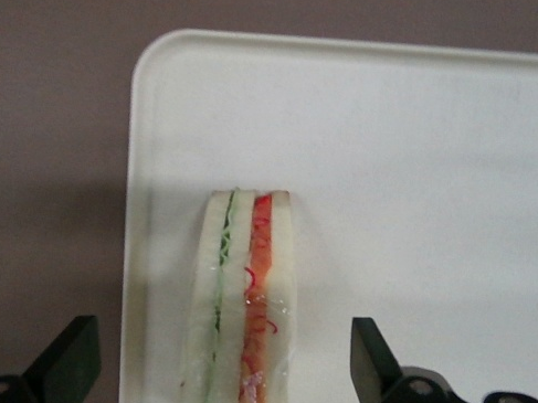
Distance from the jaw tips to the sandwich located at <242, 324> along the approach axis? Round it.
About 1 cm.

